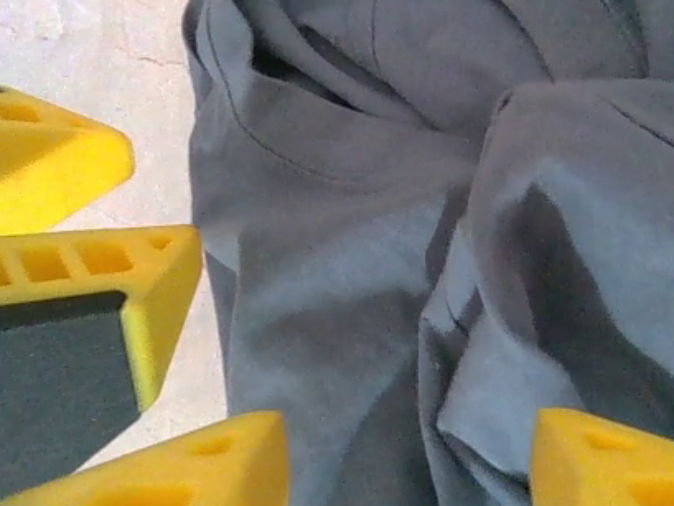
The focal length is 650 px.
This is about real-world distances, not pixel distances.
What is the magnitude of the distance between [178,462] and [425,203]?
12.2cm

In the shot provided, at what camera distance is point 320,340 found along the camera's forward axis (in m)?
0.198

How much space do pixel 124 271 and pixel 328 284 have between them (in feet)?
0.225

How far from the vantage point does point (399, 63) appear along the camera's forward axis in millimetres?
222

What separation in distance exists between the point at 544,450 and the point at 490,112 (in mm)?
139

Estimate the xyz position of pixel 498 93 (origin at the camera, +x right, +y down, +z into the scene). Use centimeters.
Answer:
(5.3, -5.2, 20.3)

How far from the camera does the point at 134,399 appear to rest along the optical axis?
146mm

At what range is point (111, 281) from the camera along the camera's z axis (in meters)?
0.135

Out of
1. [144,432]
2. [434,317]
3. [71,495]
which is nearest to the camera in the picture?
[71,495]

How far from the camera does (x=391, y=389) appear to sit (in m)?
0.192

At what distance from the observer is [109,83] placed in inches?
13.51

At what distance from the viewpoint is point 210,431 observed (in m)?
0.087

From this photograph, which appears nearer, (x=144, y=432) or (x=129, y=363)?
(x=129, y=363)

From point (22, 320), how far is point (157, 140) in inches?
8.87

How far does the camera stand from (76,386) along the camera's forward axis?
0.439 feet

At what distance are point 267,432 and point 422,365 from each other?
0.347 feet

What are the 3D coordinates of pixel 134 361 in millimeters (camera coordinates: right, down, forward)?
(-41, 22, 139)

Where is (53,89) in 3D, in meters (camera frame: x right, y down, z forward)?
(-0.153, -0.089, 0.359)

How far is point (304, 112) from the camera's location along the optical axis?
0.778ft

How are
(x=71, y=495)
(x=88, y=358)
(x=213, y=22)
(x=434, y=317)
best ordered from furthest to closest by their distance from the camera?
1. (x=213, y=22)
2. (x=434, y=317)
3. (x=88, y=358)
4. (x=71, y=495)

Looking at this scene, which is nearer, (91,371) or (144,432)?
(91,371)

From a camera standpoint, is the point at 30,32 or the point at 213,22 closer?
the point at 213,22

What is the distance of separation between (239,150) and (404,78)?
0.072m
